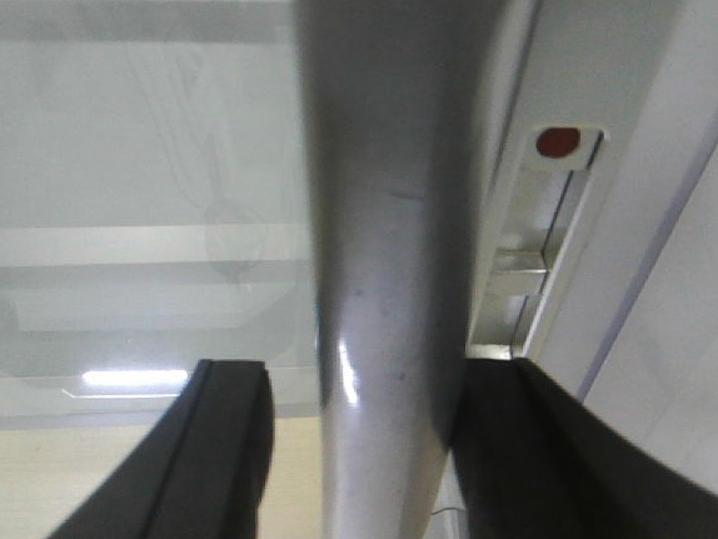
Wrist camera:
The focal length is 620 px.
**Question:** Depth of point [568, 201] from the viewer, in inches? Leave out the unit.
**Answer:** 8.3

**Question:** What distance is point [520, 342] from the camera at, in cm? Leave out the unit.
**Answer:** 26.0

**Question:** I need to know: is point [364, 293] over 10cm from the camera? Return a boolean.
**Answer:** False

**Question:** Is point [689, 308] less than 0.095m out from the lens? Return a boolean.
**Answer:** False

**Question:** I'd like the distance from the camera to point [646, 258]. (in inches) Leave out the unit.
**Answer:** 9.2

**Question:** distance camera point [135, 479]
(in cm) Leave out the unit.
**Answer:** 7.7

